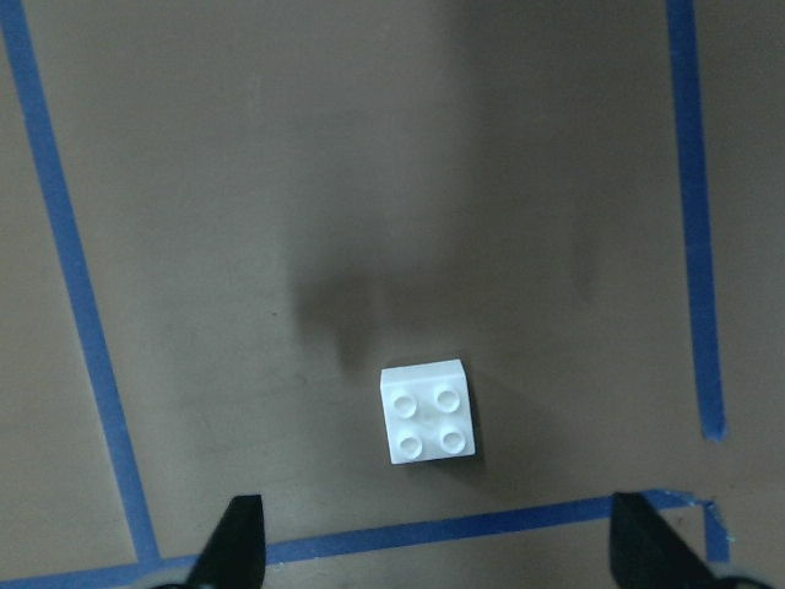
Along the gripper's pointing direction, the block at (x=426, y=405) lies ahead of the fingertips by 2 inches.
